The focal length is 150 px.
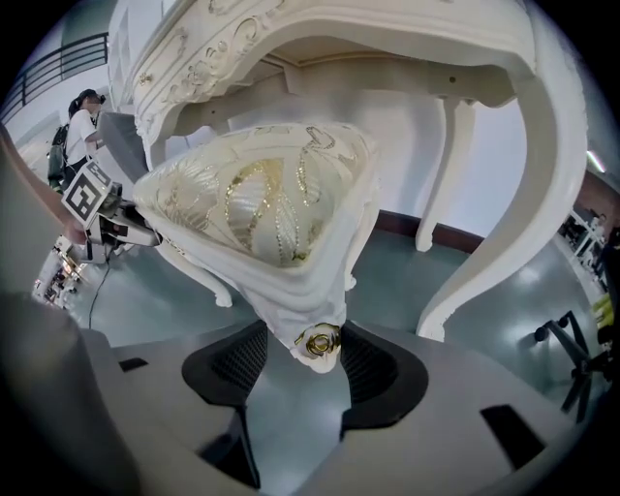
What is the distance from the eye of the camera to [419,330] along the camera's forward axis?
0.901 feet

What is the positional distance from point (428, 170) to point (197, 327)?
960mm

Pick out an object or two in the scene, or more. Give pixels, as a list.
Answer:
- gilt rosette (318, 341)

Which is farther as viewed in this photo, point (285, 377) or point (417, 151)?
point (417, 151)

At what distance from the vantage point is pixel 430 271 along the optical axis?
448 mm

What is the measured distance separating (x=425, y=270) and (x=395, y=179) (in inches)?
13.99

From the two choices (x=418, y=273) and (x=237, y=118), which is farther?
(x=237, y=118)

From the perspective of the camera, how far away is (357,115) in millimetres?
384

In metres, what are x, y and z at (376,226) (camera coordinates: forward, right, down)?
(0.627, 0.302, -0.097)

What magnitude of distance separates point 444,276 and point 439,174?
354 mm

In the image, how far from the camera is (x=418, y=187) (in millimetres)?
454

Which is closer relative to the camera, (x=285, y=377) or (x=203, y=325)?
(x=285, y=377)

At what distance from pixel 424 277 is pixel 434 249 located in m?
0.171

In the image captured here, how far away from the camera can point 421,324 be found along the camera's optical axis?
27.2 centimetres

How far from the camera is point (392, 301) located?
15.80 inches

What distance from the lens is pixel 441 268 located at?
0.447 meters

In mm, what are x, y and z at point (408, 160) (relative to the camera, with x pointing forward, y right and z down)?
(412, 345, -305)

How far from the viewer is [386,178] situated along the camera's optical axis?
1.611ft
